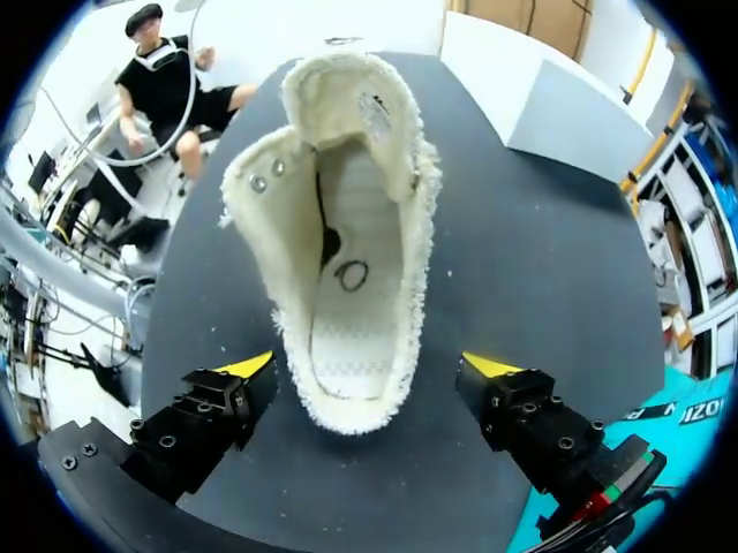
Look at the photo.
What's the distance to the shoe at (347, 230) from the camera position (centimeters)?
The shoe at (347, 230) sits about 18.6 centimeters away.

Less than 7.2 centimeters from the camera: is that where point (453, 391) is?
No

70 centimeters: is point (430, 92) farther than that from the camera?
No

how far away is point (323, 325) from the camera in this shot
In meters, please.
0.154 meters from the camera.

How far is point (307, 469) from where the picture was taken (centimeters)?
12.5 centimeters or so.

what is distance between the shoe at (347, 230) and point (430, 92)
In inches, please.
About 11.9 inches.

